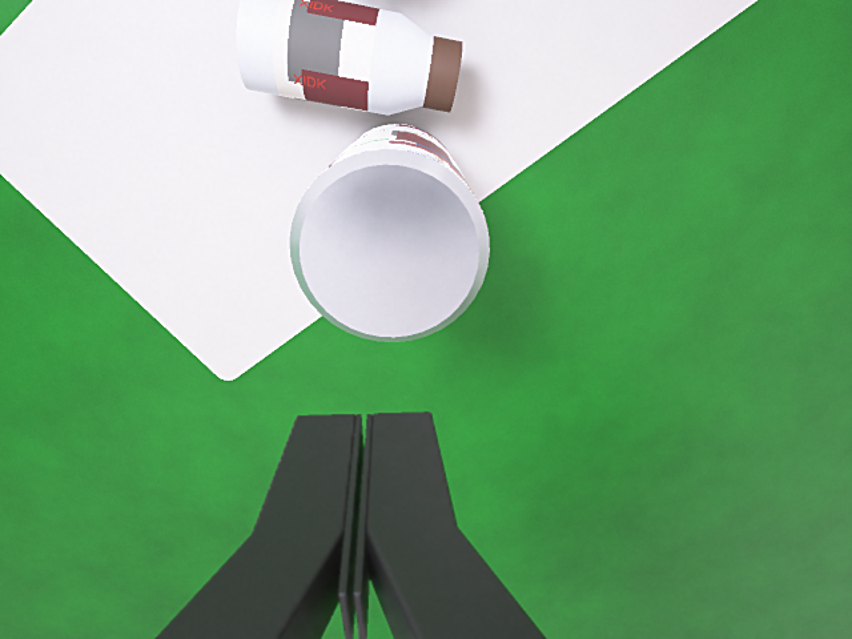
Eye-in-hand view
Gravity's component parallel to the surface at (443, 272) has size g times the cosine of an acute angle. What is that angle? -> 90 degrees
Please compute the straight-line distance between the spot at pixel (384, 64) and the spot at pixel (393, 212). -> 9 cm
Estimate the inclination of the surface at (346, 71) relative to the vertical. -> 74 degrees
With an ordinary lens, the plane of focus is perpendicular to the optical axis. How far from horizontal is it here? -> 25 degrees
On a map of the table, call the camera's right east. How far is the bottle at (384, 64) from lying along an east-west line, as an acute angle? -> 10 degrees
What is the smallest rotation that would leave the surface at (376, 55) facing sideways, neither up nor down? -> 84 degrees
